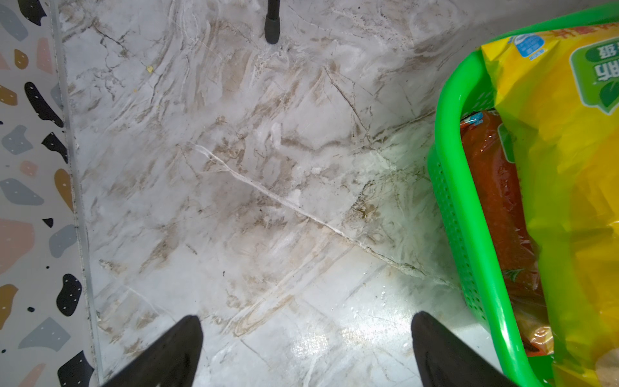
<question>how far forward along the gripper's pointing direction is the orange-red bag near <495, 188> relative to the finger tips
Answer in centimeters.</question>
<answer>10.9 cm</answer>
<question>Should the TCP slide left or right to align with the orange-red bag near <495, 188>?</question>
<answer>right</answer>
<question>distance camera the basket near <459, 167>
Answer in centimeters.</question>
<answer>14.7 cm</answer>
